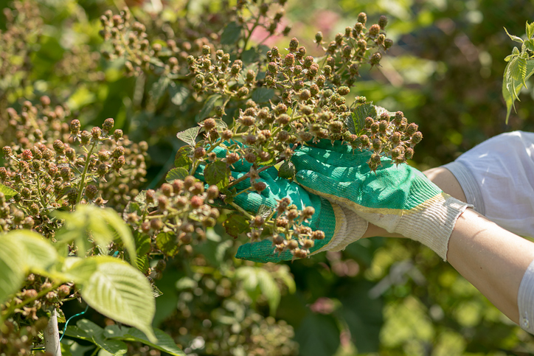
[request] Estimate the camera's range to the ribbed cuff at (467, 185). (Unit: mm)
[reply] 856 millimetres
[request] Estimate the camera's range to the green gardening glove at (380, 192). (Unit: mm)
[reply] 762 millimetres
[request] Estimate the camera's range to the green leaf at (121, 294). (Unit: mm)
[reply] 556 millimetres
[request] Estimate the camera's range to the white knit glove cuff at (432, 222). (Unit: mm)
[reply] 765 millimetres
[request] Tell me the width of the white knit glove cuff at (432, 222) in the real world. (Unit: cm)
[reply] 8.6 centimetres
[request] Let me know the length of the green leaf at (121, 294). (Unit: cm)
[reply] 9.8 centimetres
